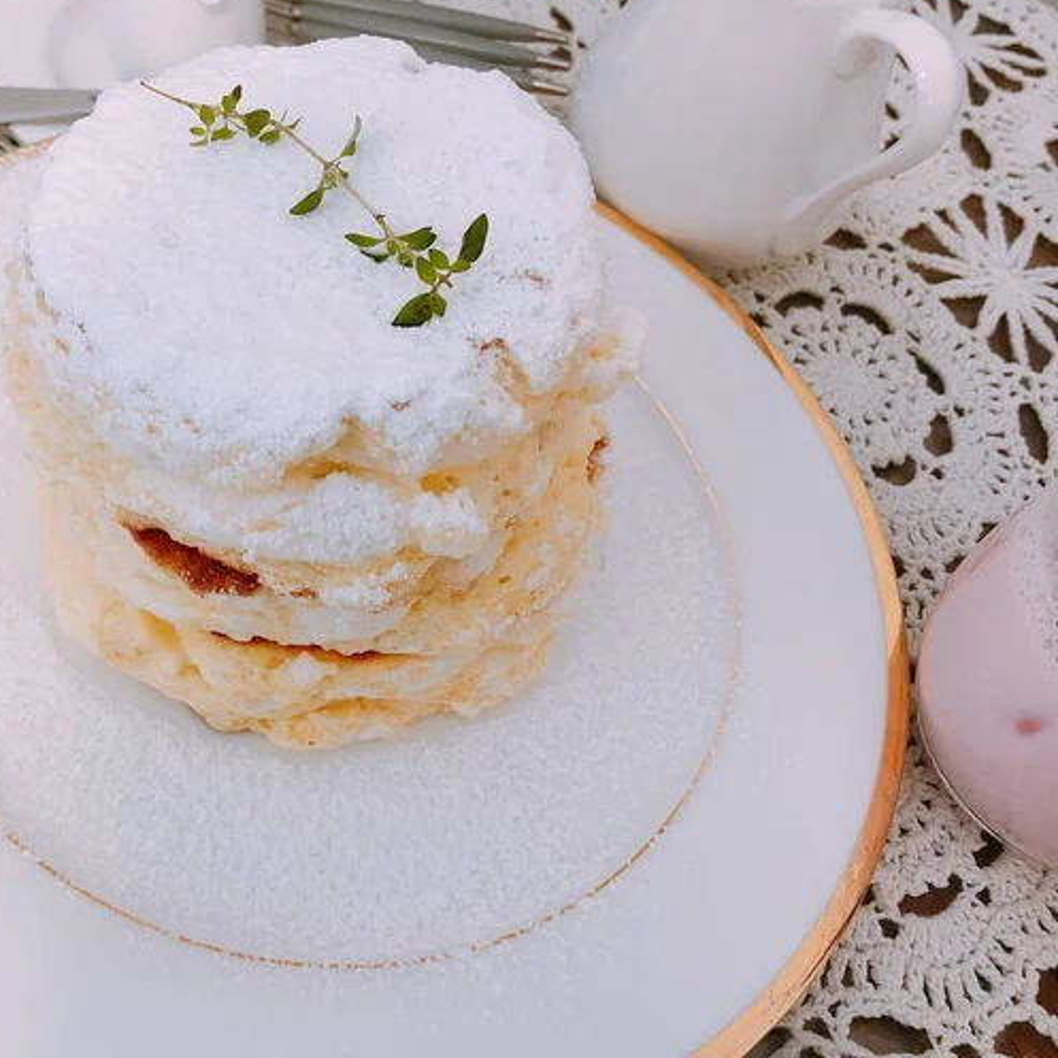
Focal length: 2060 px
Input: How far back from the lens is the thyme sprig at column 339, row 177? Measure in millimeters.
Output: 422
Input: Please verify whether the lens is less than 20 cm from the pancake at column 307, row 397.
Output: no
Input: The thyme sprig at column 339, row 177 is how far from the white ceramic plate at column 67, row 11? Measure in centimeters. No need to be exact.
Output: 18
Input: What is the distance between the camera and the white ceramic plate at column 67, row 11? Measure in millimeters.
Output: 572
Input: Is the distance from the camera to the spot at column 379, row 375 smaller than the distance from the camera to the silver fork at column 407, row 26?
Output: yes
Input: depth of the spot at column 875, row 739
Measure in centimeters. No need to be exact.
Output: 46
